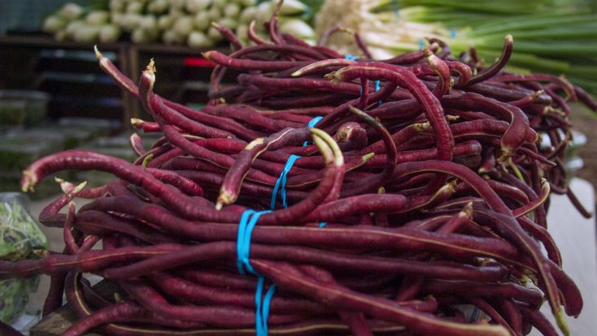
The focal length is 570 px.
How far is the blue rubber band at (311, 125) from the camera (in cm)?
127.5
